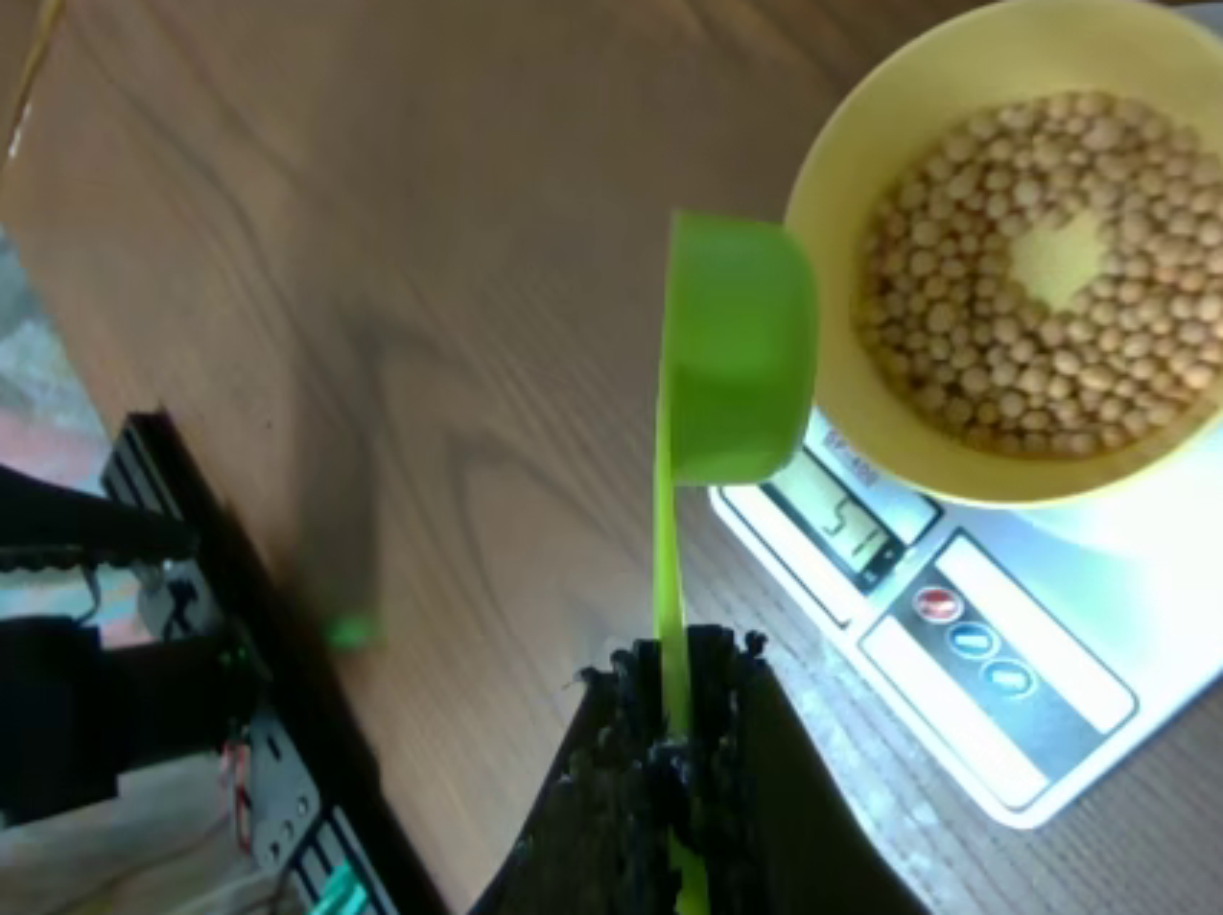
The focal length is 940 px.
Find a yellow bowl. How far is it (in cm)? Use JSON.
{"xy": [1040, 44], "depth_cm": 22.3}
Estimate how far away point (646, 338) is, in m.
0.380
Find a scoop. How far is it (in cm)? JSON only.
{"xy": [738, 355], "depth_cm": 14.3}
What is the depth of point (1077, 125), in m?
0.239
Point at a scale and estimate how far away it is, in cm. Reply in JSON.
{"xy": [1040, 628], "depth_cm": 26.7}
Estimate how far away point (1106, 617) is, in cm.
25.5
